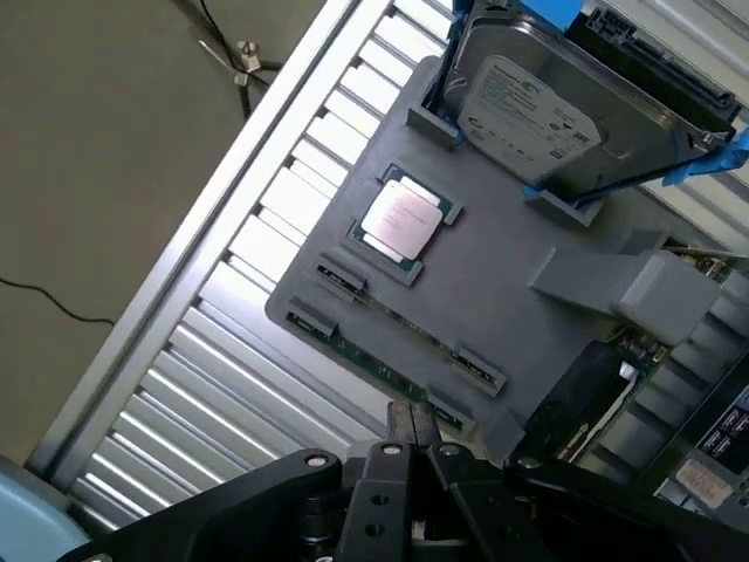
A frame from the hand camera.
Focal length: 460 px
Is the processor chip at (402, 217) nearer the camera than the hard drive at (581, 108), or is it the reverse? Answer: hard drive
